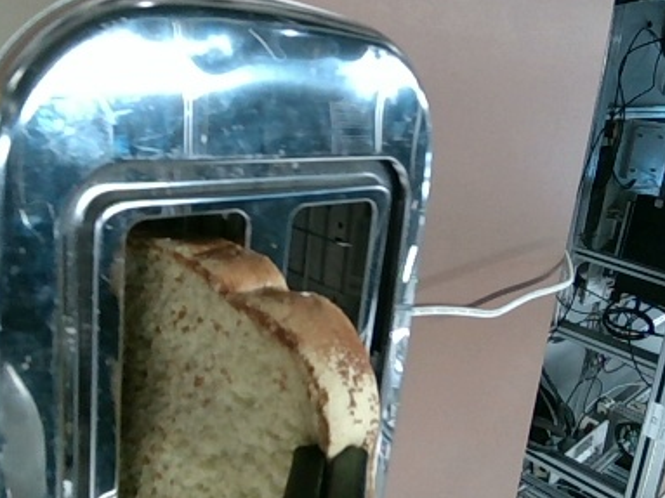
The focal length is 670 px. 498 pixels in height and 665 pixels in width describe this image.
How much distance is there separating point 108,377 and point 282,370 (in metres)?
0.047

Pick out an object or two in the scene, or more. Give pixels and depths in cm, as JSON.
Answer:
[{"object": "bread", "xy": [233, 417], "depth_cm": 16.3}]

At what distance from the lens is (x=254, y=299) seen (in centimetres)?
15.9

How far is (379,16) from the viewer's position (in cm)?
44.5

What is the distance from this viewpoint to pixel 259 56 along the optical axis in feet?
0.563

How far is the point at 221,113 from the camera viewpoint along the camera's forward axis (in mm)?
167

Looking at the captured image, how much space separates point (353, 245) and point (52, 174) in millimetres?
108

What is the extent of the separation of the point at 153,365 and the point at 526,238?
0.544m

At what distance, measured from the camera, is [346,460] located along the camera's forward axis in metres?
0.150

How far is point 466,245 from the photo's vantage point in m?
0.593

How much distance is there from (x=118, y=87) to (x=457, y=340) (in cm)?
51.9

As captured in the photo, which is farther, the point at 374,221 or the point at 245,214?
the point at 374,221

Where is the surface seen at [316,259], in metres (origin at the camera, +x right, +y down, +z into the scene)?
(-0.005, 0.004, 0.236)

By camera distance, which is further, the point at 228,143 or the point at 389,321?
the point at 389,321

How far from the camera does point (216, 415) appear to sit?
0.547 feet

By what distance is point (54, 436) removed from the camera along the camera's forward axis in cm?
16.4

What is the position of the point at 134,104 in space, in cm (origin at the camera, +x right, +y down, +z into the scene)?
(-4.4, -3.2, 15.2)

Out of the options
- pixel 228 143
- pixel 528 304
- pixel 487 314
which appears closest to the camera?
pixel 228 143
